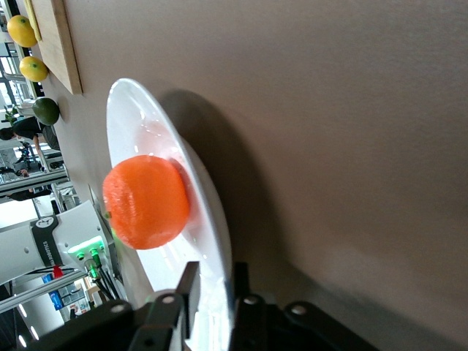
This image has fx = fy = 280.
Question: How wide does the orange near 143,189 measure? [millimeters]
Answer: 52 millimeters.

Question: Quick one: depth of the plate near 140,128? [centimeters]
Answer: 22.2 centimeters.

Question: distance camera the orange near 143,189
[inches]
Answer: 7.2 inches.

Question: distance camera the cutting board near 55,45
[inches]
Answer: 19.0 inches.

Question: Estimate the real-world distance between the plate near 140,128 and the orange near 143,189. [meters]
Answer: 0.063 meters.

